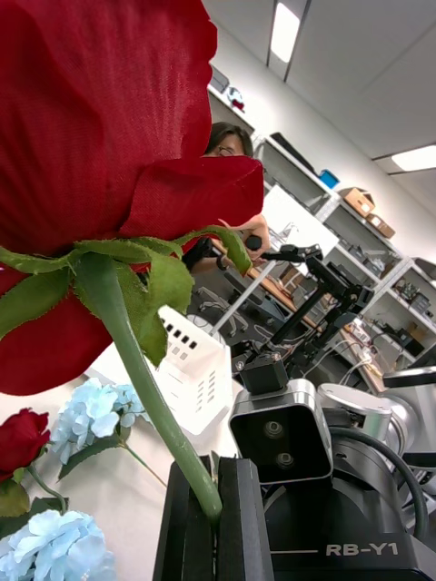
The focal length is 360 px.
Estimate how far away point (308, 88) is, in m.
4.99
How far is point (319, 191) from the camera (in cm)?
551.1
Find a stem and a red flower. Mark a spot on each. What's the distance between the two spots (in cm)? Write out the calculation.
Stem: pixel (31, 468), depth ≈ 43.3 cm
Red flower: pixel (20, 440), depth ≈ 41.4 cm
Difference across the image ≈ 4.3 cm
Depth difference = 43.3 - 41.4 = 1.9 cm
Total distance = √(difference across the image² + depth difference²) = √(4.3² + 1.9²) = 4.7 cm
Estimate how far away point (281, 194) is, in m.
2.86
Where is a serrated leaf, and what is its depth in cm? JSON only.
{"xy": [14, 501], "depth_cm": 41.2}
